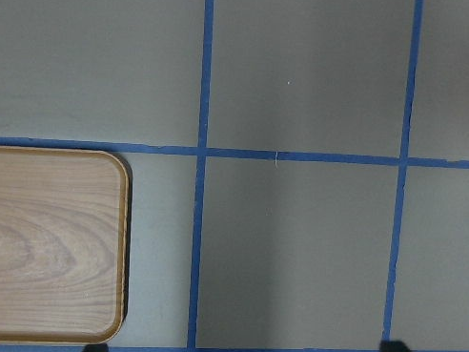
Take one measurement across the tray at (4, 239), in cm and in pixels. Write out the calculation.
True size ≈ 22.7 cm
Edge pixels: (10, 342), (16, 146)
Apparent size = √((16 − 10)² + (342 − 146)²) = 196 px
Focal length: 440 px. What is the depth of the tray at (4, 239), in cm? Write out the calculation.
Distance = focal length × true size ÷ apparent size = 440 × 22.7 ÷ 196 = 51.0 cm
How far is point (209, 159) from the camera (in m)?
0.51
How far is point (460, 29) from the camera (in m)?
0.52
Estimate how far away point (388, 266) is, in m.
0.54
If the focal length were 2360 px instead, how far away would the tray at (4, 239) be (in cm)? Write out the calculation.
Distance = focal length × true size ÷ apparent size = 2360 × 22.7 ÷ 196 = 273.3 cm
